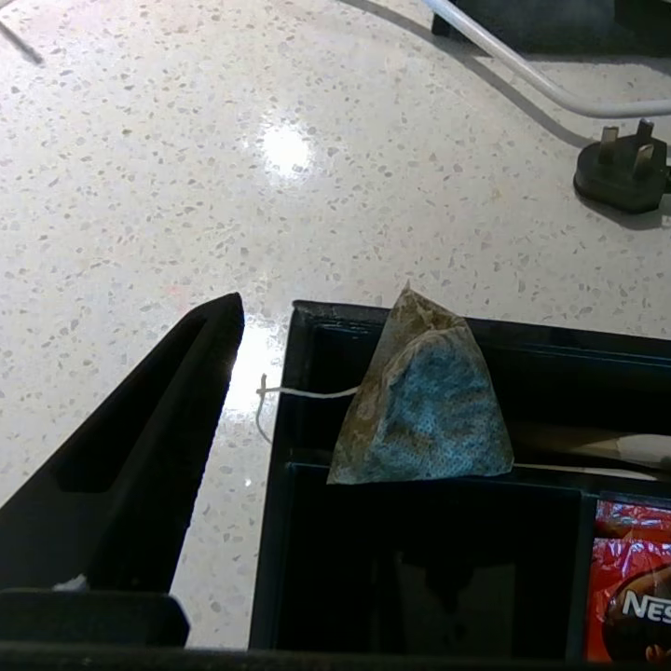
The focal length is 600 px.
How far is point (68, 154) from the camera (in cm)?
26.8
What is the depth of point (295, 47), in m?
0.295
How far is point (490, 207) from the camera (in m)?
0.279
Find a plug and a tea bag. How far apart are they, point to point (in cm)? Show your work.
Plug: at (623, 161), depth ≈ 26.5 cm
Tea bag: at (424, 431), depth ≈ 14.5 cm
Difference across the image ≈ 13.5 cm
Depth difference = 26.5 - 14.5 = 12.0 cm
Distance = sqrt(difference across the image^2 + depth difference^2) = sqrt(13.5^2 + 12.0^2) = 18.1 cm
